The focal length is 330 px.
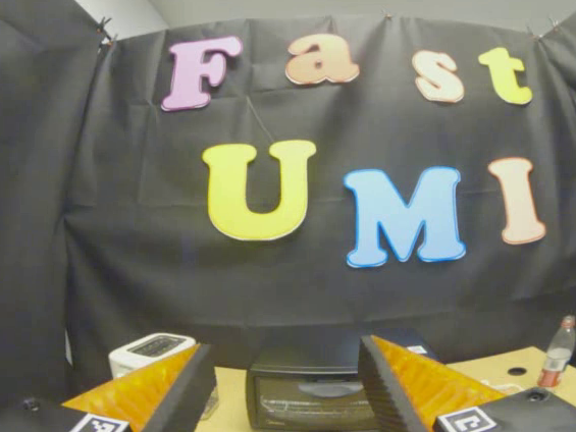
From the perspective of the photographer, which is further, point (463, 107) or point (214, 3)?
point (214, 3)

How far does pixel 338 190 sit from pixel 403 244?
0.913ft

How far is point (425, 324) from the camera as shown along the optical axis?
36.05 inches

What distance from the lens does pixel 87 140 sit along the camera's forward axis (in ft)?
3.433

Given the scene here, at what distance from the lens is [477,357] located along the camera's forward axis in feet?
2.844

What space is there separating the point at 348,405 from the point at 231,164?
84.7 centimetres

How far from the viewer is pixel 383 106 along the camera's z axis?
1061mm

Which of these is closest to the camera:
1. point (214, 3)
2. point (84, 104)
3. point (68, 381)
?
point (68, 381)

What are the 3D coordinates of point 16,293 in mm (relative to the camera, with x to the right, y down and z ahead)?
(-810, 287, 705)

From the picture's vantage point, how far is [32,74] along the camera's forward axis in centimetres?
77.5

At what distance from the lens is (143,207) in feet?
3.354

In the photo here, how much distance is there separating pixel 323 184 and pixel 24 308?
3.470 ft

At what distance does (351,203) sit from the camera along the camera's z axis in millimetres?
994

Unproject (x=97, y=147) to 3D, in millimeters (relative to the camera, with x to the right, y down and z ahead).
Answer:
(-727, -288, 1067)

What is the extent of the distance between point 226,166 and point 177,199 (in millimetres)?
203

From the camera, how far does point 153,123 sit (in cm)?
109.5

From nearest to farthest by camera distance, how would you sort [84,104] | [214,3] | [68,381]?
1. [68,381]
2. [84,104]
3. [214,3]

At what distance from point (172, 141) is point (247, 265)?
557 mm

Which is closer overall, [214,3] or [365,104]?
[365,104]

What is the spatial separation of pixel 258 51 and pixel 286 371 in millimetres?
1239

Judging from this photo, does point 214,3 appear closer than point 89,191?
No

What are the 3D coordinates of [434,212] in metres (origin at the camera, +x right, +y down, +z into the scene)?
(0.470, -0.007, 0.971)

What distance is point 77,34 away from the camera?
3.285 ft
